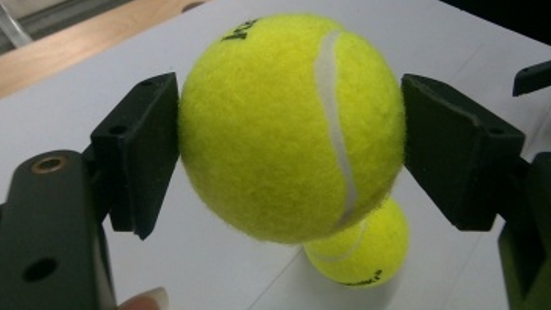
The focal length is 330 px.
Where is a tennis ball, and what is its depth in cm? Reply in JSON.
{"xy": [358, 257], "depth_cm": 18.8}
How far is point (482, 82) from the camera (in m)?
0.374
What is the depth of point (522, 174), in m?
0.073
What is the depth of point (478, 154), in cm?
7.2
